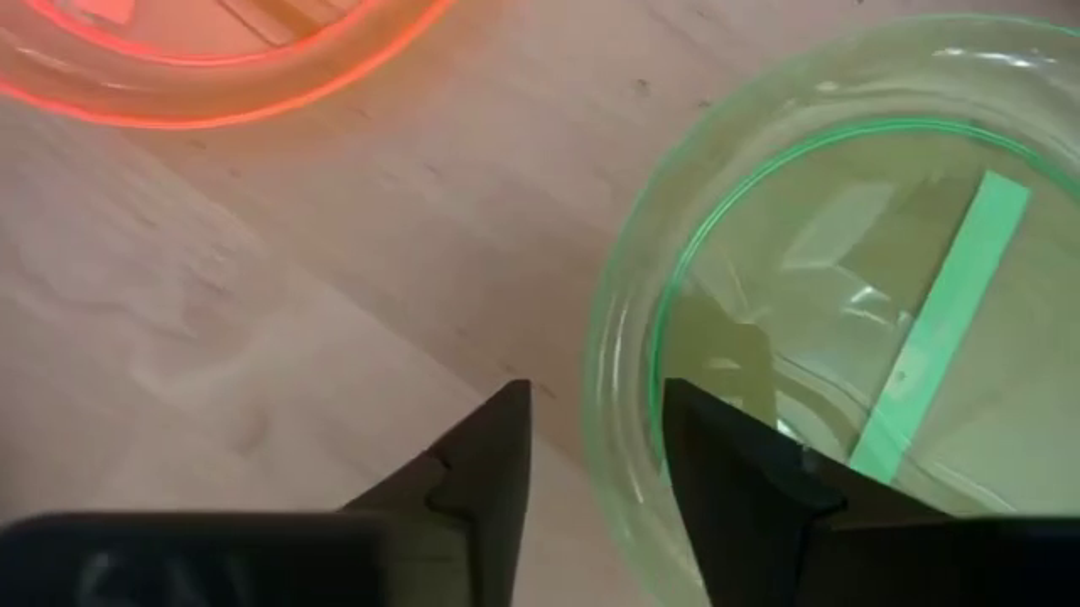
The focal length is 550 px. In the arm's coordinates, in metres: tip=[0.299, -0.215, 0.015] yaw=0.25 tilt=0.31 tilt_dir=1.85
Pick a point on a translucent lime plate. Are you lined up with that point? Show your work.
Translucent lime plate: at (878, 321)
Spot straight below the gripper: (586, 377)
Error right in the picture: about 0.074 m
Error up in the picture: about 0.014 m
Picture right, in the arm's axes = (cos(yaw), sin(yaw)) = (cos(0.25), sin(0.25)) = (0.969, 0.247)
Picture up, in the arm's axes = (-sin(yaw), cos(yaw)) = (-0.247, 0.969)
Move = error right * picture right + error up * picture up = 0.074 * (0.969, 0.247) + 0.014 * (-0.247, 0.969) = (0.068, 0.032) m
Goal = tip + move = (0.299, -0.215) + (0.068, 0.032) = (0.367, -0.183) m
Distance to move = sqrt(0.068^2 + 0.032^2) = 0.075 m
Lined up (within 0.02 m)? 0.075 >= 0.02, so no
